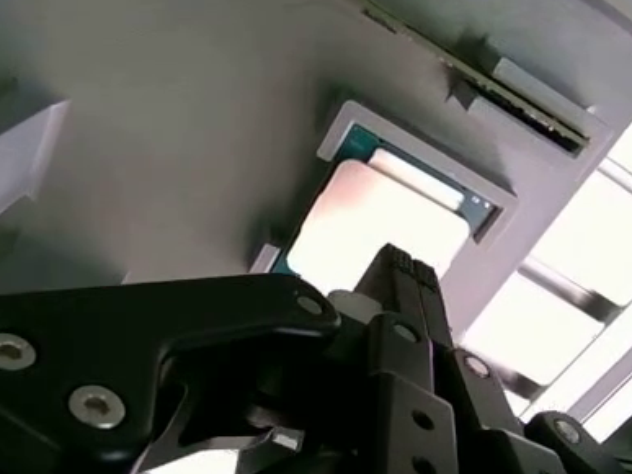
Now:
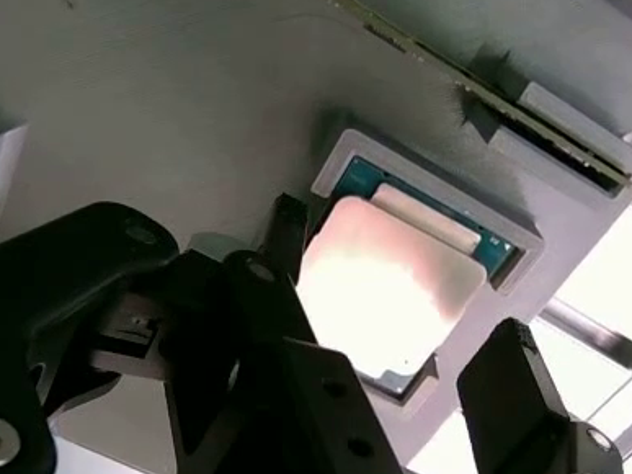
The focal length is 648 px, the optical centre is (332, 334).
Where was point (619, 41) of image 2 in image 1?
[582, 25]
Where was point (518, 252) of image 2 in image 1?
[497, 210]
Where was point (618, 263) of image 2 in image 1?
[587, 224]
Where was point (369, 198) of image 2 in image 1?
[367, 161]
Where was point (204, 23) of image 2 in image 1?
[225, 10]
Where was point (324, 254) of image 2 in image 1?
[327, 211]
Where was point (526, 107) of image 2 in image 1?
[499, 79]
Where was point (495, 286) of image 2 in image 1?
[477, 241]
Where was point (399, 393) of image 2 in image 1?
hidden
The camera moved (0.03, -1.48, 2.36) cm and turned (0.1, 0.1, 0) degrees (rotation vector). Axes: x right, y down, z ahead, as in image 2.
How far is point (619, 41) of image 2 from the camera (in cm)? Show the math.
Match in image 1: (582, 25)
Lens distortion: small
Corrected for the turn = (582, 25) rotated by (-0.1, -0.1, 0) degrees = (580, 27)
Disparity in x = 580 - 619 = -39 px
Pixels from centre = 580 - 332 = 248 px
Depth = (focal length * move right - pixels from centre * move ahead) / disparity = (648 * 0.03 - 248 * 2.36) / (-39) = (19.44 - 585.28) / (-39) = -565.84 / (-39) = 14.5 cm
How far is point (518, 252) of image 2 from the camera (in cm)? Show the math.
Match in image 1: (497, 210)
Lens distortion: small
Corrected for the turn = (497, 210) rotated by (-0.1, -0.1, 0) degrees = (496, 211)
Disparity in y = 211 - 252 = -41 px
Pixels from centre = 211 - 334 = -123 px
Depth = (focal length * move down - pixels from centre * move ahead) / disparity = (648 * (-1.48) - (-123) * 2.36) / (-41) = (-959.04 - (-290.28)) / (-41) = -668.76 / (-41) = 16.3 cm
